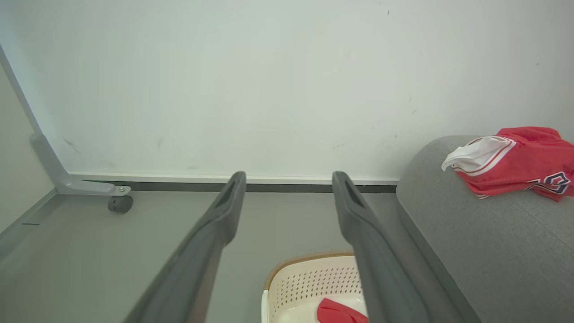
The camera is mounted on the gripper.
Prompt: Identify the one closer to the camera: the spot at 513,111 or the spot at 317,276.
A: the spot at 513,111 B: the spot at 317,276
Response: B

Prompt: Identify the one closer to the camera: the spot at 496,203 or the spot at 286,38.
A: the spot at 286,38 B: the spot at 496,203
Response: B

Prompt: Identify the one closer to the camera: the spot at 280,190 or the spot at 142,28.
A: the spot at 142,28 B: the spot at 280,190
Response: A

